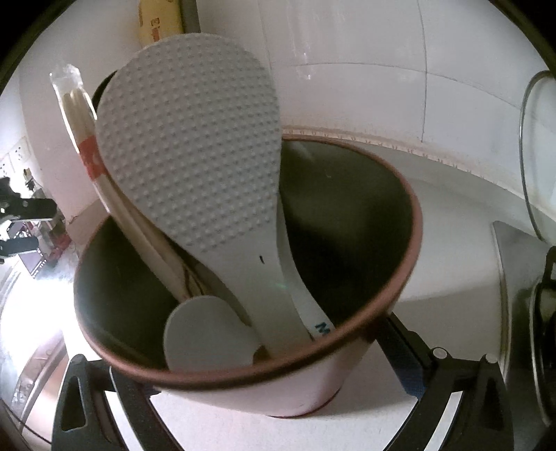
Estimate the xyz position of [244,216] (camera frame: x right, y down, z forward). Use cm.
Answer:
(-1.0, -0.7, 6.1)

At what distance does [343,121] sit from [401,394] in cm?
36.4

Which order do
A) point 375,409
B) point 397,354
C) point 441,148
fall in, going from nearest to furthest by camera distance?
point 397,354
point 375,409
point 441,148

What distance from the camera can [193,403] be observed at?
0.11 metres

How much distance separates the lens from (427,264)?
0.526ft

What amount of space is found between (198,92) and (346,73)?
12.70 inches

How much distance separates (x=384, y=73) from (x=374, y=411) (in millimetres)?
383

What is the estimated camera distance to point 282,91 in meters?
0.33

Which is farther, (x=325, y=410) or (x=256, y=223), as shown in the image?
(x=325, y=410)

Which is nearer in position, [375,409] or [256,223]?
[256,223]

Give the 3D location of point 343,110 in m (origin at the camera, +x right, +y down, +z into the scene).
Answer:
(0.104, -0.211, 0.293)

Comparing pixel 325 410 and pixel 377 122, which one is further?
pixel 377 122

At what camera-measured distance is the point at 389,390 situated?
0.10 metres

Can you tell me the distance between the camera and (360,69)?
22.8 centimetres

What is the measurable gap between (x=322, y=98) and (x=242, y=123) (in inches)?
12.97

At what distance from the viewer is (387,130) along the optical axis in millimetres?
271

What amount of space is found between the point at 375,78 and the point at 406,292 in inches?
11.61

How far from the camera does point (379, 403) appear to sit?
98mm

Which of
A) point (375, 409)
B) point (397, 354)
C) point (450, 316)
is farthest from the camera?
point (450, 316)

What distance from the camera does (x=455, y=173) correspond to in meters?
0.23

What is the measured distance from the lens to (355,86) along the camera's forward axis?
253mm

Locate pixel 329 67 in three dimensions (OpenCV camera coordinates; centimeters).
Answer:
(7.9, -27.4, 25.0)

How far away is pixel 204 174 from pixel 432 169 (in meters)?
0.33
